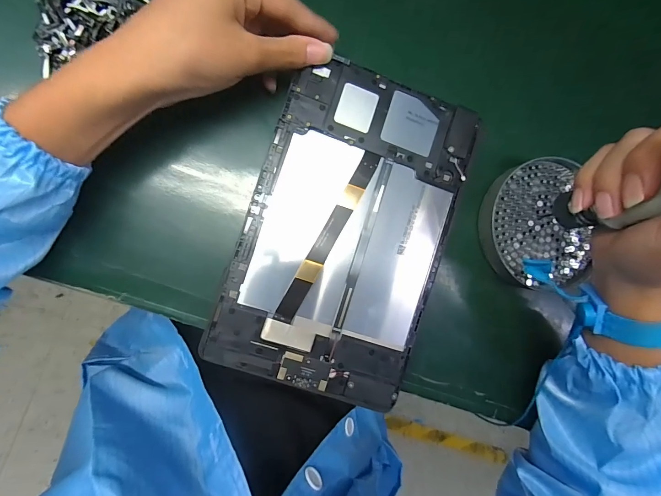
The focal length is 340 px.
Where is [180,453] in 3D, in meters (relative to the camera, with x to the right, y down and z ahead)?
(-0.125, 0.171, 0.284)

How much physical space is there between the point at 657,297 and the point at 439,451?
3.508 feet

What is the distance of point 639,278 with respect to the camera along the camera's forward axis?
0.19 metres

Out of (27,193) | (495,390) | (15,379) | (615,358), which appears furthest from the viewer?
(15,379)

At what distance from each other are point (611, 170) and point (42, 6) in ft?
1.25

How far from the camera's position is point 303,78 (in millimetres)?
249

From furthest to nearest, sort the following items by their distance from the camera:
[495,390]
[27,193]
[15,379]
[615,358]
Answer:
[15,379]
[495,390]
[615,358]
[27,193]

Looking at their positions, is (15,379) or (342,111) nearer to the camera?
(342,111)

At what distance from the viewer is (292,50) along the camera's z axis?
0.762ft

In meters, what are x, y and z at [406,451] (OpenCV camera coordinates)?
(0.242, 0.649, 1.084)

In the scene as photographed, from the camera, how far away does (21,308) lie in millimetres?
918

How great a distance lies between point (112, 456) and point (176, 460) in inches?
2.59

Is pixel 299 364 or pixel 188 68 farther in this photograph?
pixel 299 364

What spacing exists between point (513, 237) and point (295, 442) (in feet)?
0.92

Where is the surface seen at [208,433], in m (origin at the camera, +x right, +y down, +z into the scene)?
(-0.103, 0.156, 0.287)

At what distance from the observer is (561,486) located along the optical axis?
256 mm

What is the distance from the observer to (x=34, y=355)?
36.06 inches

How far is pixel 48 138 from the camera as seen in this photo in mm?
187

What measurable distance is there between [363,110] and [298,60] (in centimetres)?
5.9

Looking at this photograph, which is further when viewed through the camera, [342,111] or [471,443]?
[471,443]

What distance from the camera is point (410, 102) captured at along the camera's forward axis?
0.864 ft

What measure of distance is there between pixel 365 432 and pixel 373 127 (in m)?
0.37

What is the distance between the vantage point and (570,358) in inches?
9.97
